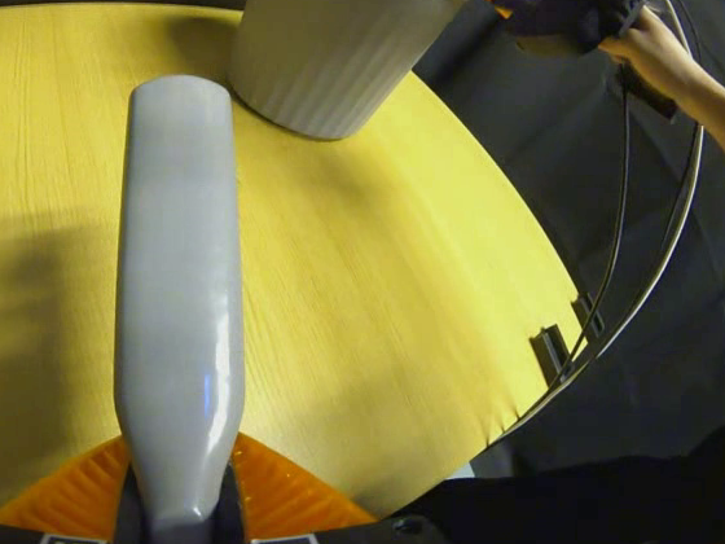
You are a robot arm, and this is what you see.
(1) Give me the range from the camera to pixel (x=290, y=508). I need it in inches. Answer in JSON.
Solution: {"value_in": 3.6}
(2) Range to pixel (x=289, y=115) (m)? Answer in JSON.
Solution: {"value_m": 0.321}
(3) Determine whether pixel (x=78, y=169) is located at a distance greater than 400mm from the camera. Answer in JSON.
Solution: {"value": false}
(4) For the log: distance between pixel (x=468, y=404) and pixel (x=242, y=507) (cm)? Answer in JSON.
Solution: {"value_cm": 22.9}
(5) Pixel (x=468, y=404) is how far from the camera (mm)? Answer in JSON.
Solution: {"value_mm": 287}
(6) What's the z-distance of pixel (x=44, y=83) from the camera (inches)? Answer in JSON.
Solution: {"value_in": 8.7}
